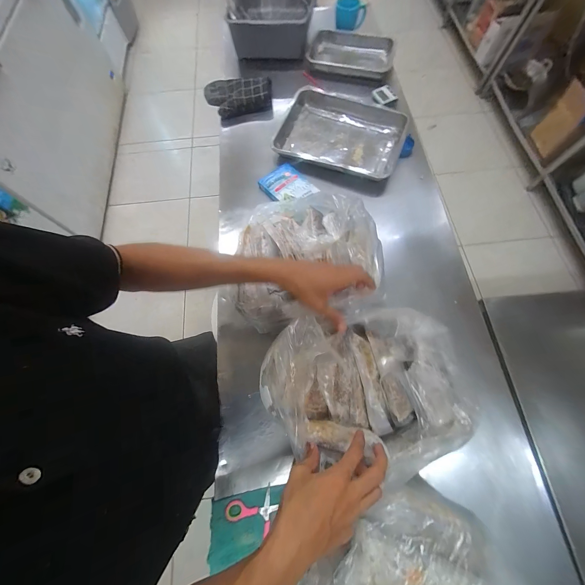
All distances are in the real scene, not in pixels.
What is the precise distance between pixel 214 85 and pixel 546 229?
2317 mm

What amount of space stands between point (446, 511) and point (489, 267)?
1821mm

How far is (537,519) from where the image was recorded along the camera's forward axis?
530 millimetres

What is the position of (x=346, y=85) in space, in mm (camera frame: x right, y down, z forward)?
(207, -793, 953)

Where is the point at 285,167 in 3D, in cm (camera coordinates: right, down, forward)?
(-2.0, -38.3, 75.9)

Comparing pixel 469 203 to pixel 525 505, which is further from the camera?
pixel 469 203

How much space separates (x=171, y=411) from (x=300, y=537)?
26.1 cm

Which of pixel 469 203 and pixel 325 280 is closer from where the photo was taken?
pixel 325 280

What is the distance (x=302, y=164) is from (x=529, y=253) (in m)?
1.774

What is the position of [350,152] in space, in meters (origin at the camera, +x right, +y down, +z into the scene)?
(0.187, -0.452, 0.800)

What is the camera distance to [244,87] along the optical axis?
0.885 m

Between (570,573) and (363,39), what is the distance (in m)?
1.631

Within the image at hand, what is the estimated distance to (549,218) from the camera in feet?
5.916

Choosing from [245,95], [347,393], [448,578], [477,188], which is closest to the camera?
[448,578]

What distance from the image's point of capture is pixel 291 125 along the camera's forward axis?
853 mm

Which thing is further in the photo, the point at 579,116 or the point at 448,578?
the point at 579,116

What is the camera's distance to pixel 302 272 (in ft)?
1.203

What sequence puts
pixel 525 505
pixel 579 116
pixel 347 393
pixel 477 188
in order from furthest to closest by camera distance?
pixel 477 188
pixel 579 116
pixel 525 505
pixel 347 393

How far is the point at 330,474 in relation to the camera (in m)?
0.302

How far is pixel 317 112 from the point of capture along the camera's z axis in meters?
0.870

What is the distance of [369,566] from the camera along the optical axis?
296 mm

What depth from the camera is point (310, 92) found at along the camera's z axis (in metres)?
0.845

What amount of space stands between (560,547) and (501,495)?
0.102 m
